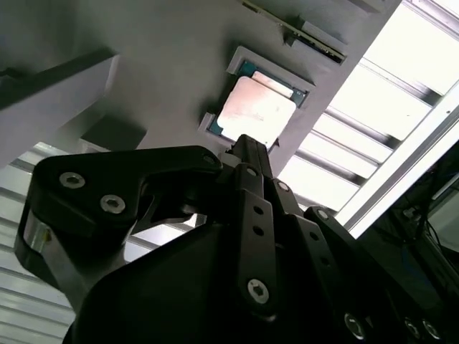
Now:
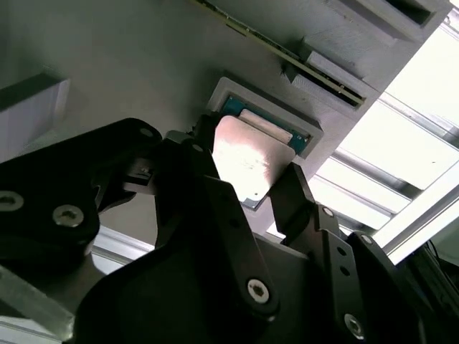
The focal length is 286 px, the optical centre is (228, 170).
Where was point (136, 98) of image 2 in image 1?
[171, 68]
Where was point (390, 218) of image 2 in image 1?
[377, 167]
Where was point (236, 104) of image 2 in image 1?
[249, 67]
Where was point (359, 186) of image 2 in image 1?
[350, 139]
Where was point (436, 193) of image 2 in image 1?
[413, 143]
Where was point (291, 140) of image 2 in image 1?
[292, 96]
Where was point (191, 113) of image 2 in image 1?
[213, 79]
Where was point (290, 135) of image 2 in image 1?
[291, 92]
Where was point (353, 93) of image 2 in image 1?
[338, 52]
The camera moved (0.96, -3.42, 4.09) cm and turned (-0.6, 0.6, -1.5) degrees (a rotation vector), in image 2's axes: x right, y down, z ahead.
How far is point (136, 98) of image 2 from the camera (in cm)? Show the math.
Same point in image 1: (171, 68)
Lens distortion: small
Corrected for the turn = (171, 68) rotated by (0.6, -0.6, 1.5) degrees = (170, 63)
Shift in y = 63 - 98 = -35 px
Pixels from centre = 63 - 170 = -107 px
Depth = (focal length * move down - pixels from centre * move ahead) / shift = (286 * (-3.42) - (-107) * 4.09) / (-35) = (-978.12 - (-437.63)) / (-35) = -540.49 / (-35) = 15.4 cm
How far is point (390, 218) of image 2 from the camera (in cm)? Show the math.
Same point in image 1: (377, 167)
Lens distortion: small
Corrected for the turn = (377, 167) rotated by (0.6, -0.6, 1.5) degrees = (373, 168)
Shift in y = 168 - 218 = -50 px
Pixels from centre = 168 - 170 = -2 px
Depth = (focal length * move down - pixels from centre * move ahead) / shift = (286 * (-3.42) - (-2) * 4.09) / (-50) = (-978.12 - (-8.18)) / (-50) = -969.94 / (-50) = 19.4 cm
